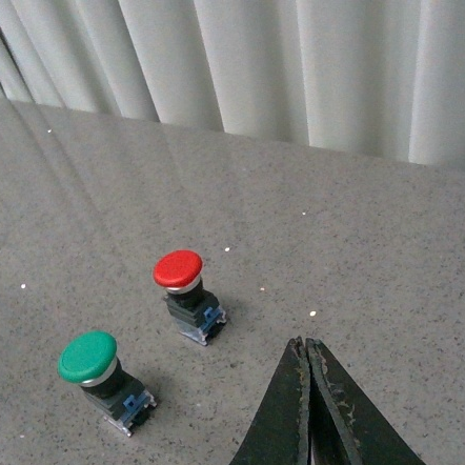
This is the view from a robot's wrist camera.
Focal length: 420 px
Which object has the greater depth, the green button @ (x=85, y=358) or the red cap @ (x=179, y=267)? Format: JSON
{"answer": "red cap"}

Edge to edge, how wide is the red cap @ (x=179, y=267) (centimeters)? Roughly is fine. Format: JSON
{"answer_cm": 4}

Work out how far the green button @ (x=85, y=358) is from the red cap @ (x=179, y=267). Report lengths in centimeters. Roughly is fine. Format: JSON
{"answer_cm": 9}

